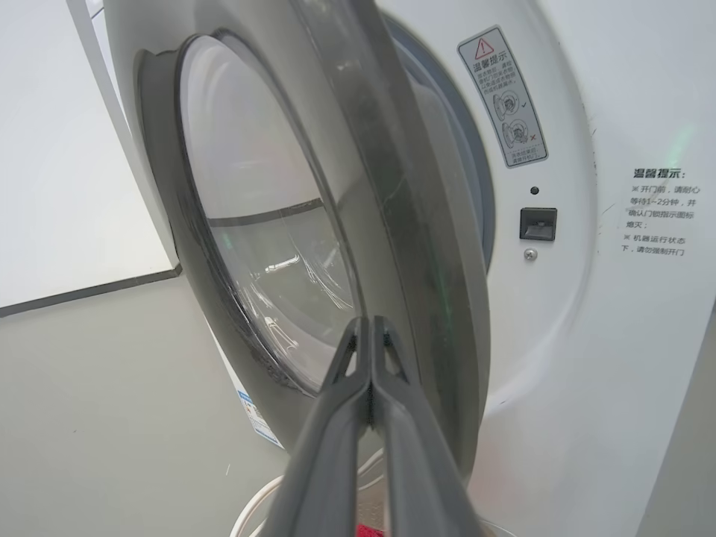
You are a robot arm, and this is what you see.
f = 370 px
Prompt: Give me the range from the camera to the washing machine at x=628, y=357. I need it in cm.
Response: 23.6 cm

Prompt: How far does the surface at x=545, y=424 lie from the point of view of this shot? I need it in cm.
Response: 30.0 cm

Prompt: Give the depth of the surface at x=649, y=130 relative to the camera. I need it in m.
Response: 0.190 m

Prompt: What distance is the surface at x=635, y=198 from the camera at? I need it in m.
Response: 0.207 m

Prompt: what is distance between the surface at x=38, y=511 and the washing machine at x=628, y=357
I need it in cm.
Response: 103.9 cm

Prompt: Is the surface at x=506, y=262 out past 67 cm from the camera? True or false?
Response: false

